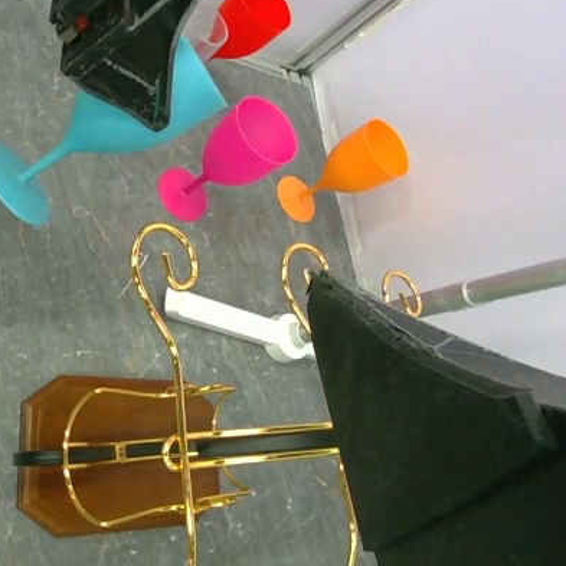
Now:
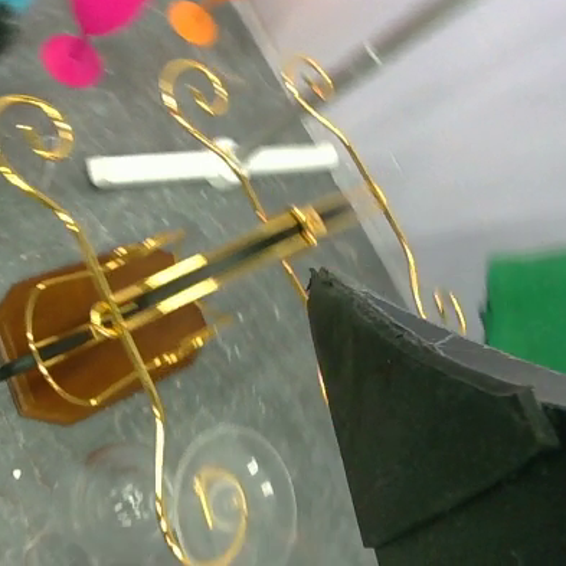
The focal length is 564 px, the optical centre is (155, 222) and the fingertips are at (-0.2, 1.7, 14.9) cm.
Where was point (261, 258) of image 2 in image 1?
[318, 452]
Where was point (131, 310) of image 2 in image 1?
[192, 451]
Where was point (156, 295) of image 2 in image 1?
[218, 446]
